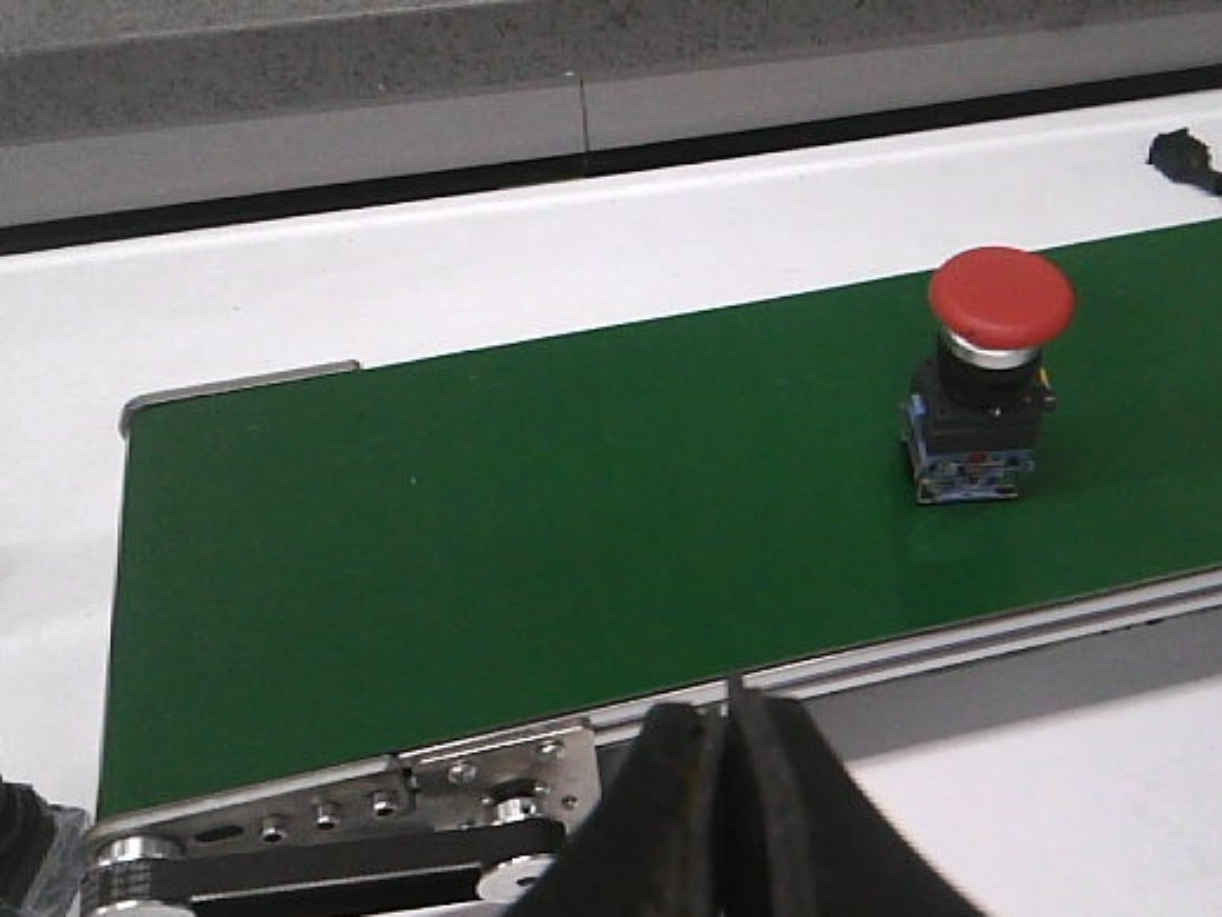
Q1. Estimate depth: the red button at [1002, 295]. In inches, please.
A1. 12.0 inches.

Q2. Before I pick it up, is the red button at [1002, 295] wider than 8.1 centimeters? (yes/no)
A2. No.

